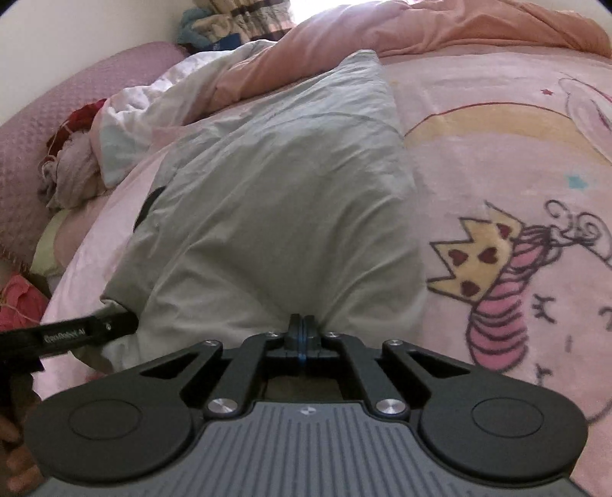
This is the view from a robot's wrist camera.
What's the camera depth reading for pixel (195, 119)? No need to be exact.
About 74 centimeters
Find the distance between pixel (113, 230) and pixel (195, 119). No need to be exact.
About 50 centimeters
In this photo, does pixel (113, 230) lie less than 69 centimeters from the point the shot was taken from?
Yes
What's the spatial distance between pixel (381, 371) and pixel (433, 90)? No need to be exact.
About 40 centimeters
Pixel (433, 90) is how far from the camera? No need to be exact.
About 33 centimeters
Which would the camera see as farther away: pixel (467, 356) or pixel (381, 371)?
Pixel (467, 356)
Determine whether pixel (336, 181) or pixel (77, 189) is closer to the camera.
Pixel (336, 181)
Checking: how far is pixel (336, 181) from pixel (467, 356)? No need to be exact.
About 12 centimeters
